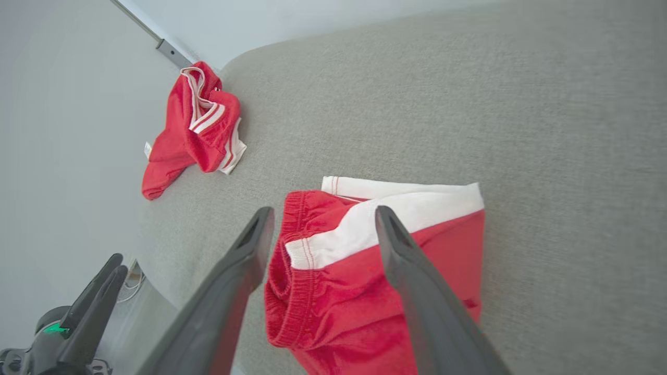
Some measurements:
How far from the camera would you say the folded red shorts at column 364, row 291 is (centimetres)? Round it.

17 centimetres.

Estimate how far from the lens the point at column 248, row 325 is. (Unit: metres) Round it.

0.27 metres.

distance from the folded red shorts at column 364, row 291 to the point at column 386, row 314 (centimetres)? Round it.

2 centimetres.

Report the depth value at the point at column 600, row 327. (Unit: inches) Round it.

5 inches.

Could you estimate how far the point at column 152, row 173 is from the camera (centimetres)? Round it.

47 centimetres.

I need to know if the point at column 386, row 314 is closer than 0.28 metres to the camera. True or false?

True.

